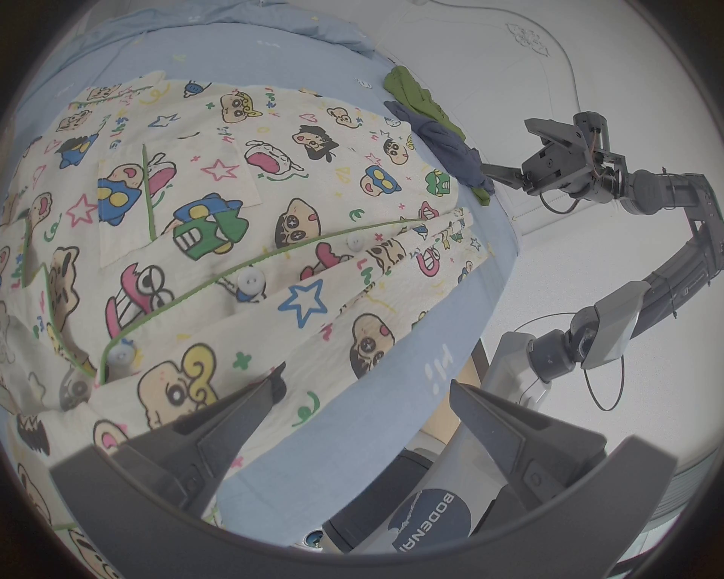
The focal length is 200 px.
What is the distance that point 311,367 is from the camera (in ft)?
0.35

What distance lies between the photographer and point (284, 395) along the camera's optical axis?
0.10m

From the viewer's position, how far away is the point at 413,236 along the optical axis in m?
0.18

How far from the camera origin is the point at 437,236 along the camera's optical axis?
0.721 ft

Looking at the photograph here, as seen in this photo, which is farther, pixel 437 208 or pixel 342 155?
pixel 437 208

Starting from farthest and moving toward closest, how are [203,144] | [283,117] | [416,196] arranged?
[416,196], [283,117], [203,144]

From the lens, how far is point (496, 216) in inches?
20.03

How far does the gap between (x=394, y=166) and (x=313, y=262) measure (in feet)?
0.68

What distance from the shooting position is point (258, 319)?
93mm

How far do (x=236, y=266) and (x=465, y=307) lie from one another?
25.6 centimetres

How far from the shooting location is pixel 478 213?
404 mm

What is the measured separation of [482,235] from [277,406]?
444 millimetres

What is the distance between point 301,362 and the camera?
0.10 m

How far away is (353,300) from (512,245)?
2.147 ft

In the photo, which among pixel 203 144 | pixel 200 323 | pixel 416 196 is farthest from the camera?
pixel 416 196

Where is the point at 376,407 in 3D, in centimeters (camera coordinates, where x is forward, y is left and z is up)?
(13.4, -1.1, -8.8)

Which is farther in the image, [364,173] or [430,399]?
[364,173]

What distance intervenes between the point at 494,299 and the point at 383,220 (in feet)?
0.91

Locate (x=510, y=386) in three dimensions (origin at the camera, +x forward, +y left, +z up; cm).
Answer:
(22.0, -21.3, -13.7)

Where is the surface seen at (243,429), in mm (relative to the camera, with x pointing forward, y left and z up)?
(60, 47, -55)

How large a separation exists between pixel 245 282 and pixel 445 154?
465 mm

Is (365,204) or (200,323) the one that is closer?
(200,323)

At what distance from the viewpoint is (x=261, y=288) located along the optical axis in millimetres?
105
